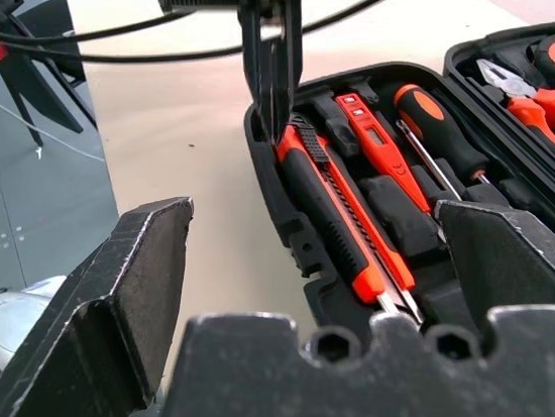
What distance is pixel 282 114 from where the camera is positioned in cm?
21.3

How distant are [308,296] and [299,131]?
10.6cm

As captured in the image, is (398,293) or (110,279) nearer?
(110,279)

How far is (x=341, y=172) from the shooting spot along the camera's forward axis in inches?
8.85

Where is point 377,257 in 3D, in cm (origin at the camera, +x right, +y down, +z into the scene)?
(4.8, 2.3, 19.0)

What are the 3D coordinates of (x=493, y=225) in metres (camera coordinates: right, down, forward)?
(0.042, 0.003, 0.076)

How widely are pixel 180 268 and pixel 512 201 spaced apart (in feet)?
0.615

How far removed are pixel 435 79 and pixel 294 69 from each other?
0.113 metres

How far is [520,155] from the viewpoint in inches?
8.60

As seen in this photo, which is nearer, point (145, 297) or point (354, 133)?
point (145, 297)

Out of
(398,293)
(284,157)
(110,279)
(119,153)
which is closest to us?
(110,279)

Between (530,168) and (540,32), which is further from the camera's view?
(540,32)

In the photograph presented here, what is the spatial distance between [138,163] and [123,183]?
1.9 cm

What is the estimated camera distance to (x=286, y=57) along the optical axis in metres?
0.206

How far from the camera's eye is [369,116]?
24.9 cm

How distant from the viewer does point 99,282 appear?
0.062 metres

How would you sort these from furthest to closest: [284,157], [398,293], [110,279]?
[284,157] > [398,293] > [110,279]

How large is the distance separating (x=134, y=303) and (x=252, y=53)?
0.171m

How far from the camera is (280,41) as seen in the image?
0.207 metres

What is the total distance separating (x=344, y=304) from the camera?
17.7 centimetres

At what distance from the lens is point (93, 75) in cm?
34.2

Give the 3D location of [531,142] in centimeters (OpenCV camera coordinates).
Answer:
(14.5, -3.8, 22.3)

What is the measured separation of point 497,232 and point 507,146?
17.8 centimetres
